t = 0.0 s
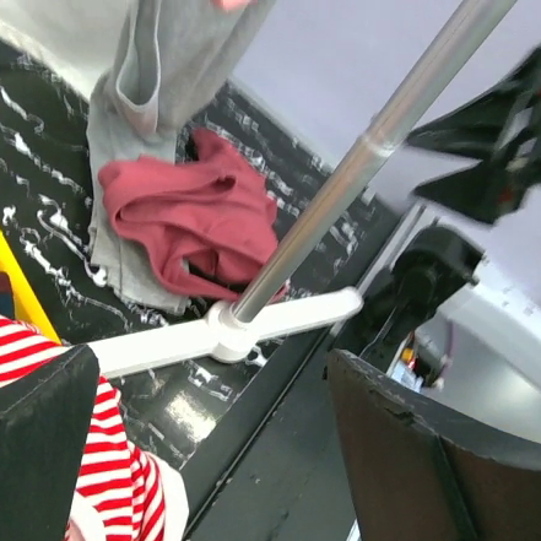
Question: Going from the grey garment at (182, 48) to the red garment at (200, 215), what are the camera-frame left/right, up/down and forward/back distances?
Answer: right by 0.6 inches; down by 5.9 inches; forward by 1.7 inches

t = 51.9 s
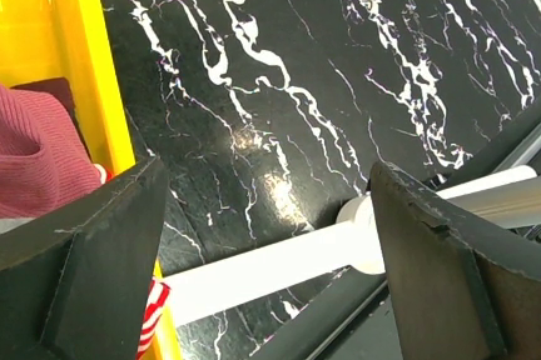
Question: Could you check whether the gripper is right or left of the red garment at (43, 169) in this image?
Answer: right

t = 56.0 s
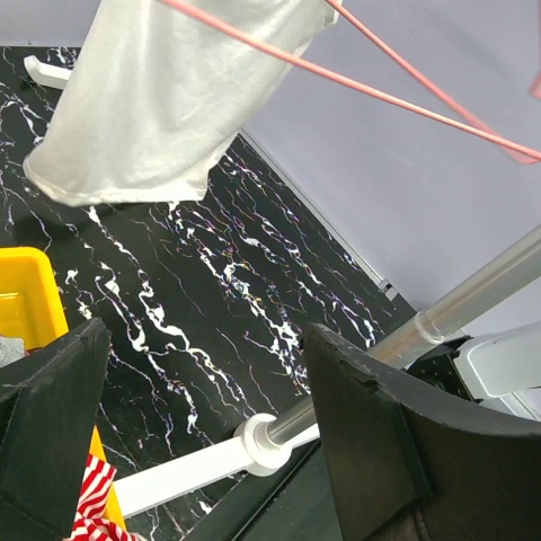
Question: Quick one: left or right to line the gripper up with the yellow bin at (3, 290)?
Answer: left

